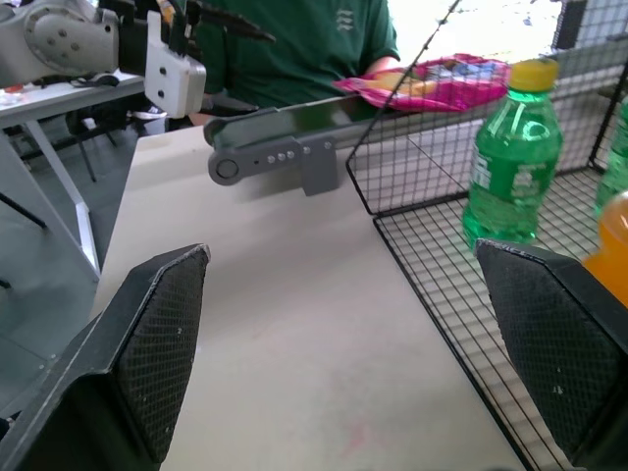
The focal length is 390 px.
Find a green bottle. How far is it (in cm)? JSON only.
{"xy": [520, 137], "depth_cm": 27.2}
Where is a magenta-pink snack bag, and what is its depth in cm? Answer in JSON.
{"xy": [456, 93], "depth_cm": 43.4}
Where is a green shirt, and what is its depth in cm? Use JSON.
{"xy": [330, 39], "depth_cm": 82.7}
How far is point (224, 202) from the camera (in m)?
0.453
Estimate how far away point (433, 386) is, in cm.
24.7
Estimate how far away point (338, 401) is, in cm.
24.7
